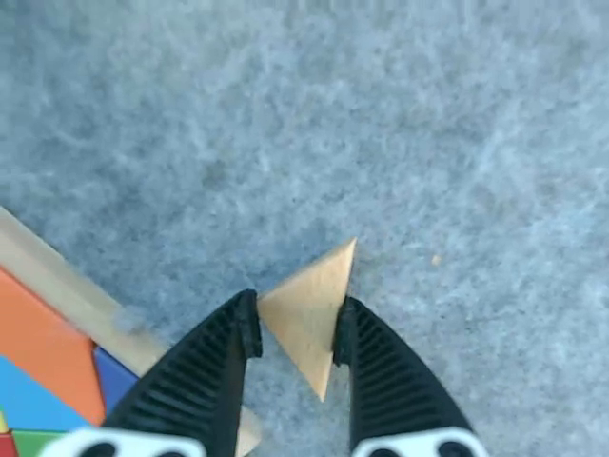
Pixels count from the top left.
How far away does the plain wood-coloured triangle seen at (304, 305) sit from the point where this was shot, in cm? Roughly is fine. Number only. 12
How far from the camera would you say pixel (34, 52) is, in cm? Roughly is fine. Number only. 12
please estimate depth for pixel (336, 315)
Answer in cm. Roughly is fine. Number only. 12
Which is the closer of the two, pixel (232, 143) or pixel (25, 436)? pixel (232, 143)
